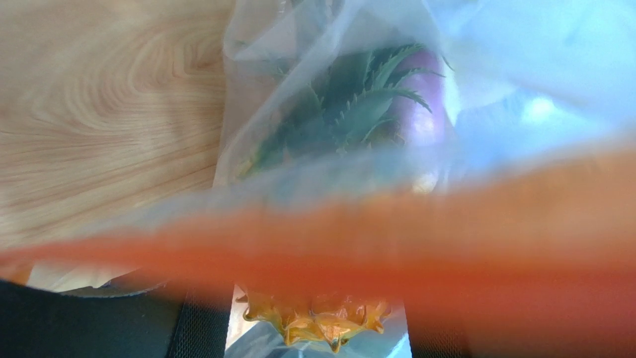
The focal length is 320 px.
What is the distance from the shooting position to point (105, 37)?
0.470 feet

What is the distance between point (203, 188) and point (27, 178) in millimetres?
76

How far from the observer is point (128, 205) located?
15.8cm

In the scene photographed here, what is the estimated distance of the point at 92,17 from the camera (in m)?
0.139

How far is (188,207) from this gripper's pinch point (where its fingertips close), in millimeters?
75

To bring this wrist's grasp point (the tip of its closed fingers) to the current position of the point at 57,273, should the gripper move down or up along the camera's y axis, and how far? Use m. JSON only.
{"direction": "down", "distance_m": 0.021}

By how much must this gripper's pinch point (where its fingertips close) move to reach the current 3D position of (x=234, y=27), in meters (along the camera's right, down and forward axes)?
(-0.051, -0.110, 0.038)

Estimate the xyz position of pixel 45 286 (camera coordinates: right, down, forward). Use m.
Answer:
(-0.120, 0.045, 0.138)

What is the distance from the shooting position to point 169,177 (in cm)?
17.1

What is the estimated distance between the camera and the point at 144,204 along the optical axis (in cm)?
16.3

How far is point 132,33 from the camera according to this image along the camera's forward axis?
15.1cm

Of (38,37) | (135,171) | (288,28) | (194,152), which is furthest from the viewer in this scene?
(288,28)

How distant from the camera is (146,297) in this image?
62 mm

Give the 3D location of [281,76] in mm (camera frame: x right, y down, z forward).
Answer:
(-25, -66, 201)

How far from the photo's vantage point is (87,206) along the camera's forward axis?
146 millimetres

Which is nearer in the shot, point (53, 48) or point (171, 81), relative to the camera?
point (53, 48)

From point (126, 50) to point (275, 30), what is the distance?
0.086 metres

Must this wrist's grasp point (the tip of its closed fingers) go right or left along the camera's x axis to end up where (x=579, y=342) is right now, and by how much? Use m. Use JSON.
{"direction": "right", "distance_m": 0.037}

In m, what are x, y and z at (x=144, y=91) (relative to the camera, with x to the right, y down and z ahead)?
(-0.087, -0.044, 0.157)

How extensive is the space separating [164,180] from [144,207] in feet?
0.055

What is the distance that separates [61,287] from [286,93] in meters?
0.150

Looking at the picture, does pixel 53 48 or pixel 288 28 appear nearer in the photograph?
pixel 53 48

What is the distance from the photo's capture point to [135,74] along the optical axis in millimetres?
154

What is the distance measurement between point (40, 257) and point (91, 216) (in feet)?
0.079

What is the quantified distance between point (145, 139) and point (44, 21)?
58 millimetres

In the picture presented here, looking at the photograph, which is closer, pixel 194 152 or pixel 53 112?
pixel 53 112

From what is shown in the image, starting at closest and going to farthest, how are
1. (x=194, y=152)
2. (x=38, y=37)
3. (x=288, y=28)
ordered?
(x=38, y=37), (x=194, y=152), (x=288, y=28)
